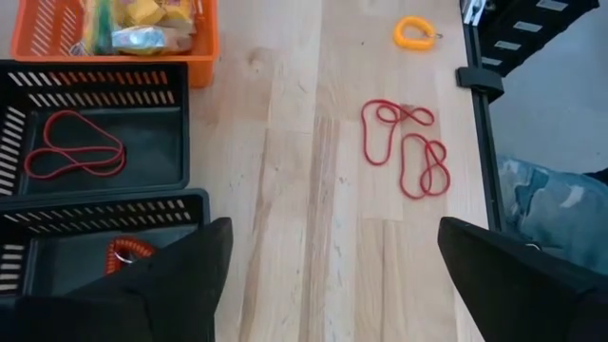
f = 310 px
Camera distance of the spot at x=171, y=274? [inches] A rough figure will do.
3
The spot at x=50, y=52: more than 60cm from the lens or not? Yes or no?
No
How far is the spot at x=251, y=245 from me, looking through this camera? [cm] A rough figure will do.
27
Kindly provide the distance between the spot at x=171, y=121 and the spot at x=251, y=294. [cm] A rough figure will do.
17
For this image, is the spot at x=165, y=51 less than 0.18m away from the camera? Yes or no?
No
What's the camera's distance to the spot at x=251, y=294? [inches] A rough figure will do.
10
